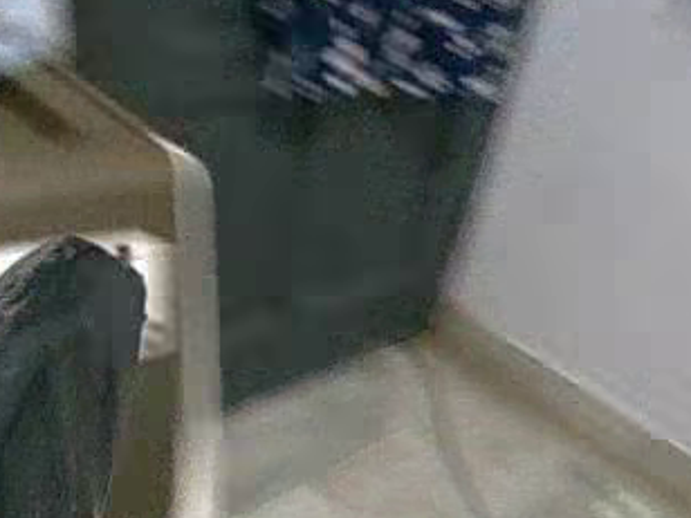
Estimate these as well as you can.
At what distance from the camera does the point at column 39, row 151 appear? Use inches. 14.7 in.
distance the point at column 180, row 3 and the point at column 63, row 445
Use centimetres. 92.2 cm.
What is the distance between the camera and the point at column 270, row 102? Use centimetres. 109.3 cm.
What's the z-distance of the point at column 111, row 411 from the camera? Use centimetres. 9.3 cm.
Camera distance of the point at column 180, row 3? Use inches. 37.1 in.
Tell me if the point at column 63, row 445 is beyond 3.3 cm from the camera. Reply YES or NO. YES.
